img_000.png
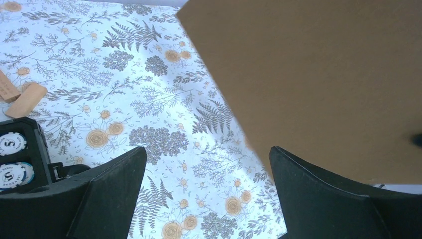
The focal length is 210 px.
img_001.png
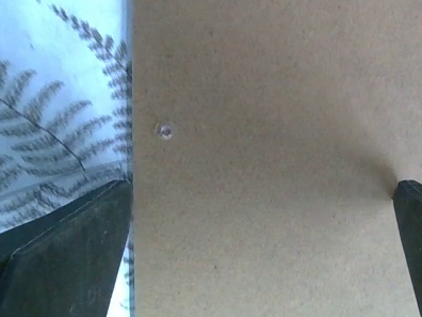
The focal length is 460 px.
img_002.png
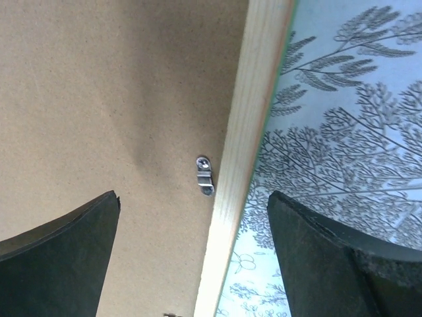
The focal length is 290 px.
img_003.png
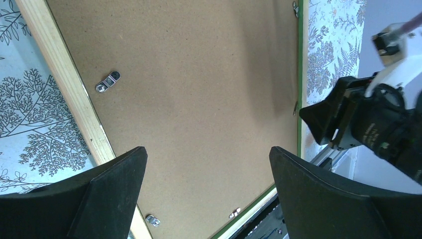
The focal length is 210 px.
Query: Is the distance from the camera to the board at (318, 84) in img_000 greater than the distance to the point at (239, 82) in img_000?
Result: no
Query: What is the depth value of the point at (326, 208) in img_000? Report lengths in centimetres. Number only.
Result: 7.7
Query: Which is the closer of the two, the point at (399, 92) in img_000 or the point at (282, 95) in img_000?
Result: point at (399, 92) in img_000
